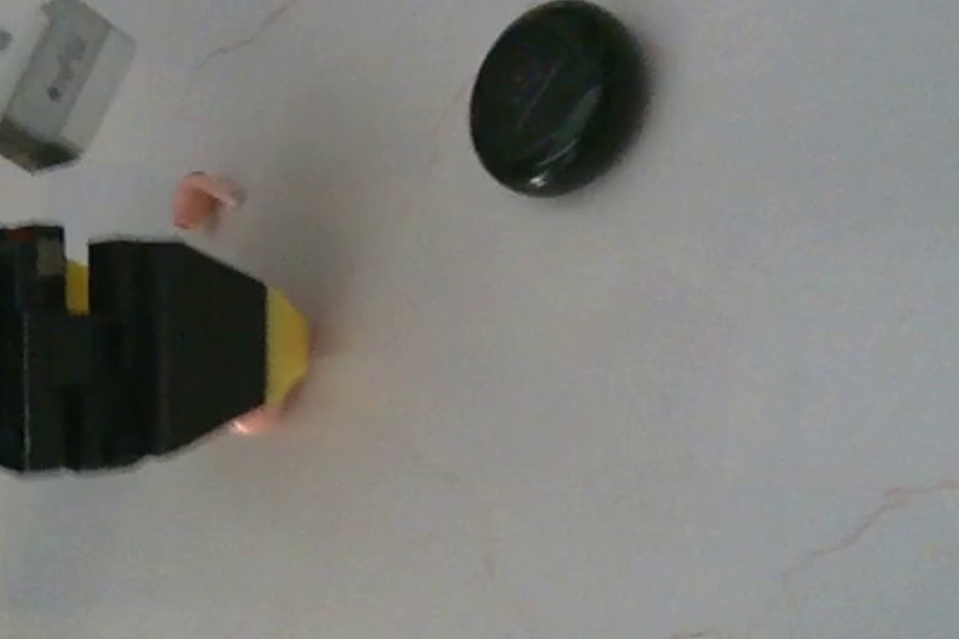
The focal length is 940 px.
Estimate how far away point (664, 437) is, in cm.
21.9
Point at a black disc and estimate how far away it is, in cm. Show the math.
Position in the image: (557, 103)
Edges: (487, 170), (626, 32)
Size in pixels = √((626 - 487)² + (170 - 32)²) = 196 px
Real size ≈ 4.7 cm
Depth = focal length × real size / size in pixels = 940 × 4.7 / 196 = 22.5 cm
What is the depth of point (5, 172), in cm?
54.3
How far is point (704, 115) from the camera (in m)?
0.220
